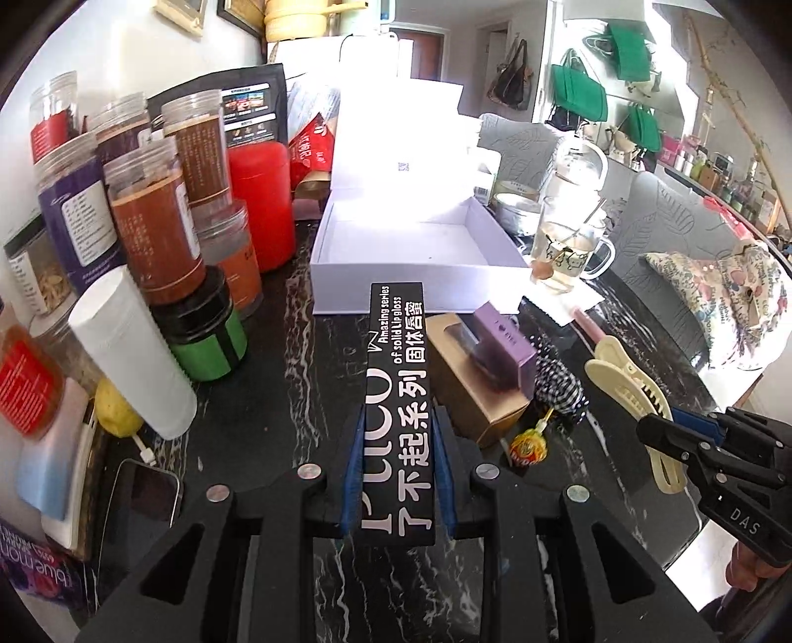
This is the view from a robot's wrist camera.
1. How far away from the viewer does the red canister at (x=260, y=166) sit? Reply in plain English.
I'd estimate 26.3 cm.
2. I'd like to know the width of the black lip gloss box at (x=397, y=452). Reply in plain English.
Around 2.5 cm across.
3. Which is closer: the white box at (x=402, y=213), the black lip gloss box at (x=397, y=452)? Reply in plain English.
The black lip gloss box is in front.
